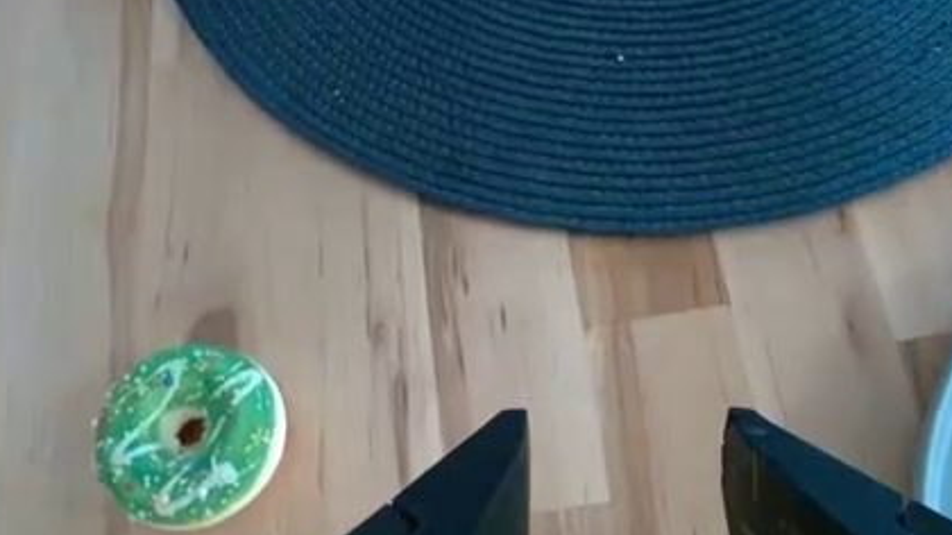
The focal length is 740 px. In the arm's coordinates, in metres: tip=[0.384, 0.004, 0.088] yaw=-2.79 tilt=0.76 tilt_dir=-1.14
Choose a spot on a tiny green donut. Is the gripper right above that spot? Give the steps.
Tiny green donut: pixel (191, 422)
Going straight down, the gripper lands at: (631, 520)
Gap right in the picture ~ -0.118 m
Gap up in the picture ~ 0.023 m
Picture right, in the arm's axes = (cos(yaw), sin(yaw)) = (cos(-2.79), sin(-2.79)) = (-0.939, -0.344)
Picture up, in the arm's axes = (-sin(yaw), cos(yaw)) = (0.344, -0.939)
Move = gap right * picture right + gap up * picture up = -0.118 * (-0.939, -0.344) + 0.023 * (0.344, -0.939) = (0.119, 0.019) m
Target = tip + move = (0.384, 0.004) + (0.119, 0.019) = (0.503, 0.023) m
Distance to move = sqrt(0.119**2 + 0.019**2) = 0.121 m
Lined up (within 0.02 m)? 0.121 >= 0.02, so no
